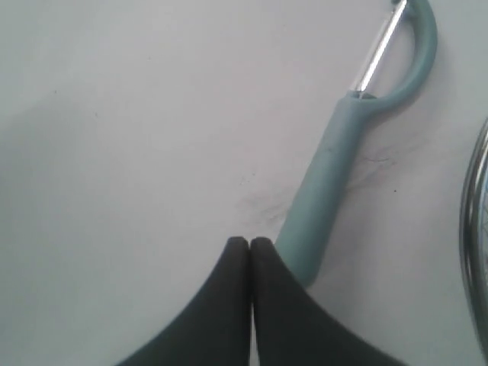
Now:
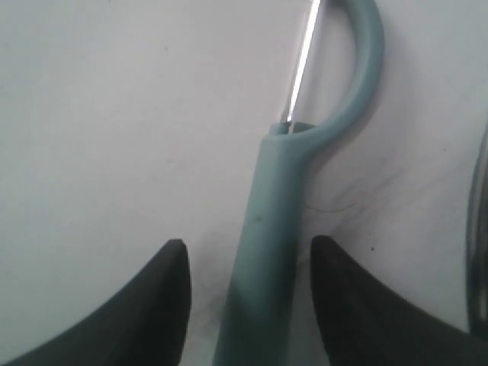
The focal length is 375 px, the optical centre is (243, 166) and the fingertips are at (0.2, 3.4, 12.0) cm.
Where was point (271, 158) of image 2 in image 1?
[347, 112]
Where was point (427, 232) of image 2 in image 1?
[435, 186]
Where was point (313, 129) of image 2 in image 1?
[376, 99]
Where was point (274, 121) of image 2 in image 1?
[349, 89]
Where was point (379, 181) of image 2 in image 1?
[411, 146]
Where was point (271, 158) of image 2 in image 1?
[346, 111]
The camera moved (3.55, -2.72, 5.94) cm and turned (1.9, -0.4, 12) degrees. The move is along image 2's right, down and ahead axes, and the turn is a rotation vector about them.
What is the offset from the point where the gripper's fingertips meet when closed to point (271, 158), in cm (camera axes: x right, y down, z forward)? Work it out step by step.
Match in image 1: (347, 112)
Lens distortion: small
Without the rotation = (347, 112) rotated by (-1.9, 0.4, -12) degrees = (337, 104)
Disparity in x = 337 − 271 = 66 px
Pixels from centre = 337 − 243 = 94 px
Depth = (focal length × move right − pixels from centre × move ahead) ÷ disparity = (375 × 3.55 − 94 × 5.94) ÷ 66 = (1331.25 − 558.36) ÷ 66 = 772.89 ÷ 66 = 11.7 cm
Right of the camera = (x − centre x) × depth ÷ focal length = (271 − 243) × 11.7 ÷ 375 = 0.9 cm
Down from the camera = (y − centre y) × depth ÷ focal length = (158 − 166) × 11.7 ÷ 375 = -0.2 cm
Offset = (right, down, depth) − fingertips = (0.9, -0.2, 11.7) − (0.2, 3.4, 12.0) = (0.7, -3.6, -0.3) cm
If I closed now, would that point be between the fingertips? no
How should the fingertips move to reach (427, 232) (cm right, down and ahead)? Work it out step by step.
Match in image 1: (435, 186)
Lens distortion: small
Without the rotation = (435, 186) rotated by (-1.9, 0.4, -12) degrees = (440, 158)
Disparity in y = 158 − 232 = -74 px
Pixels from centre = 158 − 166 = -8 px
Depth = (focal length × move down − pixels from centre × move ahead) ÷ disparity = (375 × (-2.72) − (-8) × 5.94) ÷ (-74) = (-1020 − (-47.52)) ÷ (-74) = -972.48 ÷ (-74) = 13.1 cm
Right of the camera = (x − centre x) × depth ÷ focal length = (427 − 243) × 13.1 ÷ 375 = 6.4 cm
Down from the camera = (y − centre y) × depth ÷ focal length = (232 − 166) × 13.1 ÷ 375 = 2.3 cm
Offset = (right, down, depth) − fingertips = (6.4, 2.3, 13.1) − (0.2, 3.4, 12.0) = (6.2, -1.1, 1.1) cm
If I closed now, would that point be between the fingertips? no
